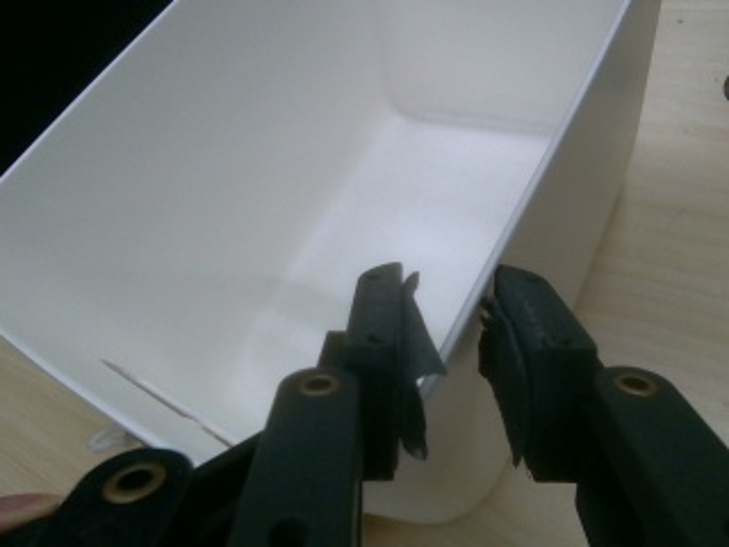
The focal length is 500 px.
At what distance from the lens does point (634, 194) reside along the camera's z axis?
0.25 metres

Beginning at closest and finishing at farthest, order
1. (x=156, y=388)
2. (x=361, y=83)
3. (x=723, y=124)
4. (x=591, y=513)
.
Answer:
1. (x=591, y=513)
2. (x=156, y=388)
3. (x=723, y=124)
4. (x=361, y=83)

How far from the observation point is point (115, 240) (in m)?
0.22

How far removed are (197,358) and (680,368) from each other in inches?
9.11

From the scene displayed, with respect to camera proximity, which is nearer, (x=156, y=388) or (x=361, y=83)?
(x=156, y=388)

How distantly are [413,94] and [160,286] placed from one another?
19.7 cm

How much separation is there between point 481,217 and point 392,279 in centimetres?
18.8

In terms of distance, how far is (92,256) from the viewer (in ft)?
0.70

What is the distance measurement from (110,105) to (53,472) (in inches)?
8.34

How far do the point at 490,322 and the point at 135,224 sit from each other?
0.18m

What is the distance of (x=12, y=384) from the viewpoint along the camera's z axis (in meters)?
0.34

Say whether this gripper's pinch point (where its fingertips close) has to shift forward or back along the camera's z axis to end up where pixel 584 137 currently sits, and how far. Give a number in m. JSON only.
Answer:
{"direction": "forward", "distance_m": 0.037}

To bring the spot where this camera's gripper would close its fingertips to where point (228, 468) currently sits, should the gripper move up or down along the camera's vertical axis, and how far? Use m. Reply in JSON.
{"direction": "down", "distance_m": 0.018}

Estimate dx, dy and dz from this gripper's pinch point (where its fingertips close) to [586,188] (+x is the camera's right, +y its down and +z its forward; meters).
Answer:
(0.063, -0.038, 0.063)

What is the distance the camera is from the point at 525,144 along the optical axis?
0.30 m

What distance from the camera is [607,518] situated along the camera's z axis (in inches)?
2.41

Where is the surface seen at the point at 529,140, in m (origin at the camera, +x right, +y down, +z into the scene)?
(0.102, -0.082, 0.296)

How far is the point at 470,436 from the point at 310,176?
0.21 m

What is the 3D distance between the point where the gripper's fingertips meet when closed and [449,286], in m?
0.15

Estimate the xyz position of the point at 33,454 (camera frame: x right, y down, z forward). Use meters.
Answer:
(-0.193, 0.106, 0.303)

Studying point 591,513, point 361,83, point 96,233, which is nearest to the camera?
point 591,513

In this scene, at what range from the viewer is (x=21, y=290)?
191mm

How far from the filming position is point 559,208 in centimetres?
14.8

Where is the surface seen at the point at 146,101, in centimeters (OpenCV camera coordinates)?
(-9.1, -7.3, 21.5)

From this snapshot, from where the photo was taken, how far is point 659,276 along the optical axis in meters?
0.23

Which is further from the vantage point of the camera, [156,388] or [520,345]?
[156,388]

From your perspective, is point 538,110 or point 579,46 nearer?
point 579,46
